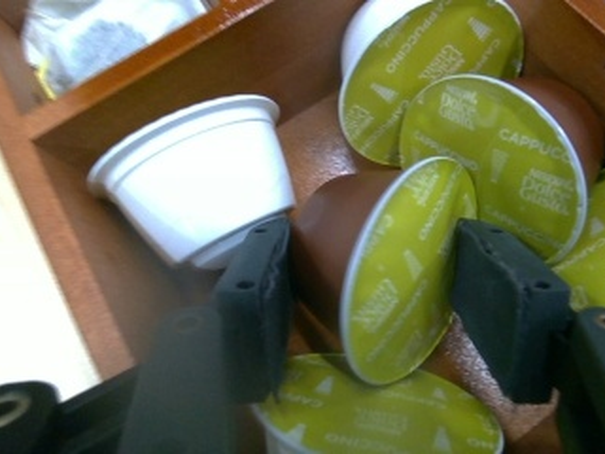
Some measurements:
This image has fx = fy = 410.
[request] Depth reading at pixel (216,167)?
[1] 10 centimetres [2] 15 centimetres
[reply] 1
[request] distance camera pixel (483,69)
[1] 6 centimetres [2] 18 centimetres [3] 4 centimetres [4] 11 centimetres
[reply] 4
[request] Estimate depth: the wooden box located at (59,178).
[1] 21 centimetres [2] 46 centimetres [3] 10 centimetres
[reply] 3
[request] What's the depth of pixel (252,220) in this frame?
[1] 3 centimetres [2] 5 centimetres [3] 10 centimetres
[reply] 3
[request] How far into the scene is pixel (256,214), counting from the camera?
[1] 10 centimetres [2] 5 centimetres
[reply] 1
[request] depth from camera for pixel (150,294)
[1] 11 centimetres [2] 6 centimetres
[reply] 1
